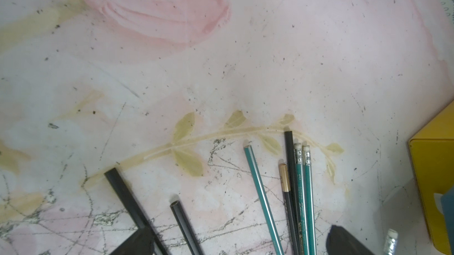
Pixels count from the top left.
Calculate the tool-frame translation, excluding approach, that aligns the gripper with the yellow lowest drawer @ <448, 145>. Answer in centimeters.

right 26.1cm, down 3.1cm

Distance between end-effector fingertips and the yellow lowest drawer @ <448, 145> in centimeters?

29.8cm

